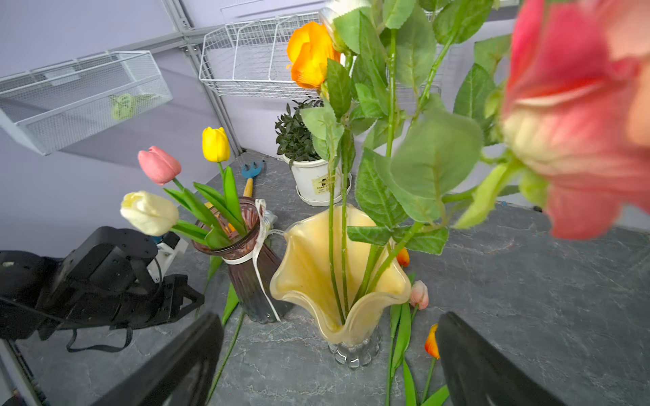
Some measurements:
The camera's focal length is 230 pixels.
<question>Figure out the distance from the fingertips to the orange tulip @ x=310, y=48.</question>
<answer>approximately 23.5 cm</answer>
<question>Figure out the distance from the fingertips to the yellow vase.</question>
<answer>approximately 17.6 cm</answer>
<question>Figure out the distance from the fingertips to the pink tulip @ x=159, y=164.</question>
<answer>approximately 28.3 cm</answer>
